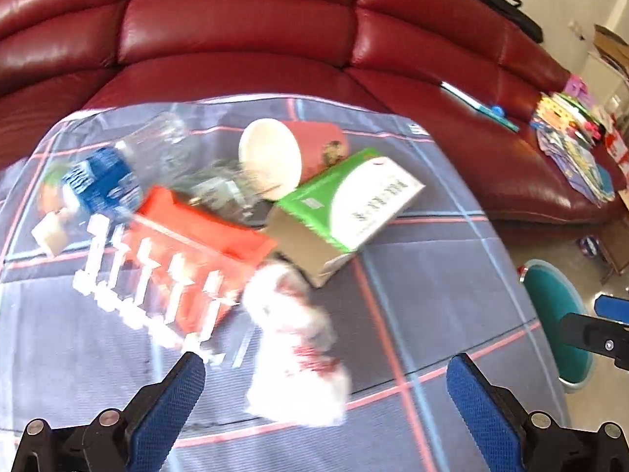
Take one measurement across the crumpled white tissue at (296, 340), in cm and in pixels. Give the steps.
True size ≈ 10.1 cm
Opposite edges: (293, 266), (300, 425)
Apparent size = √((300 − 293)² + (425 − 266)²) = 159 px
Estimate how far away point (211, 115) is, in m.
0.324
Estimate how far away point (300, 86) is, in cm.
57.7
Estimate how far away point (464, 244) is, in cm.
30.9
